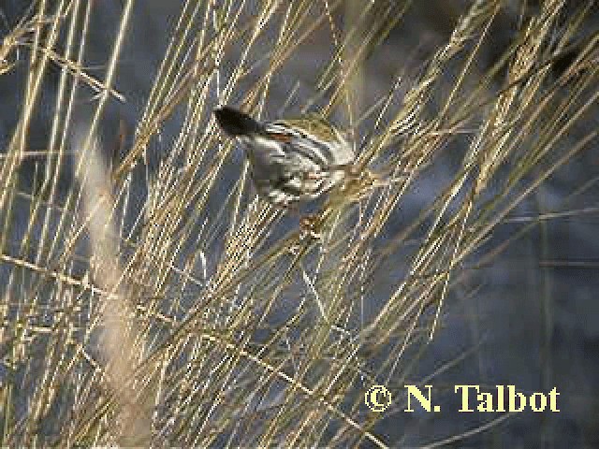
For a 3.1 inches opening, is the bird at pixel (291, 154) narrow enough? Reply YES or NO.

YES

What depth does the camera see the bird at pixel (291, 154) at? A rough figure will do. Tell me briefly.

About 44 inches from the camera.

